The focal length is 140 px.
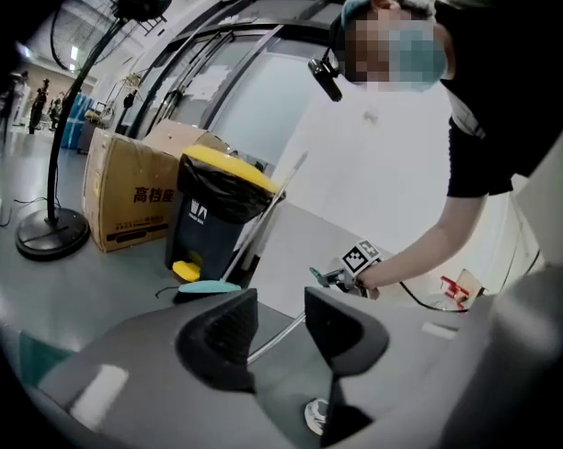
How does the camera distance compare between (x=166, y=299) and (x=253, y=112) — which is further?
(x=253, y=112)

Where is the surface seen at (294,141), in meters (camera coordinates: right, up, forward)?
(0.073, 0.460, 0.701)

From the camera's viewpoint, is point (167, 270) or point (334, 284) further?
point (167, 270)

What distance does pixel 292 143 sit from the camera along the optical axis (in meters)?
0.70

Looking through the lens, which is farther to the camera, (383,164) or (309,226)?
(383,164)

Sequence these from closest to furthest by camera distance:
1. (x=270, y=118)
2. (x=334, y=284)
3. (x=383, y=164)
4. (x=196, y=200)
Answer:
(x=334, y=284) < (x=196, y=200) < (x=383, y=164) < (x=270, y=118)

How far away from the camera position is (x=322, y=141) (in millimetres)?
691

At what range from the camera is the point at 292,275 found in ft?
1.95

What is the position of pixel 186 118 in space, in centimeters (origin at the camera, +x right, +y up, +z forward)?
(-105.2, 116.5, 113.3)

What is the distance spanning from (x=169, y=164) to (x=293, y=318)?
98.3cm

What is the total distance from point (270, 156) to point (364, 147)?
0.72m

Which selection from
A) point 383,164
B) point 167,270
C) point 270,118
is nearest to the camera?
point 167,270

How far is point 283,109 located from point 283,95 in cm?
17.5

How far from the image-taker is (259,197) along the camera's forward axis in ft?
1.48

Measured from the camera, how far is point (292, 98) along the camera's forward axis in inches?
38.51

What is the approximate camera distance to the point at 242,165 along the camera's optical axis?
0.40m

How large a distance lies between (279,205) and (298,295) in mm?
468

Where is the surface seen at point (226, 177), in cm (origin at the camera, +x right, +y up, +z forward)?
(-15.9, 13.7, 37.9)

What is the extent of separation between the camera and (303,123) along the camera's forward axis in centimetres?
68.0

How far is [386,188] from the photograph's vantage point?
26.44 inches

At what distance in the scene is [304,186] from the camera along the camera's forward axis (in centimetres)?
74.0

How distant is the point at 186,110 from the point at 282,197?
165.5cm

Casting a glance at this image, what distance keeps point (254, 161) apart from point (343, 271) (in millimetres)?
1168
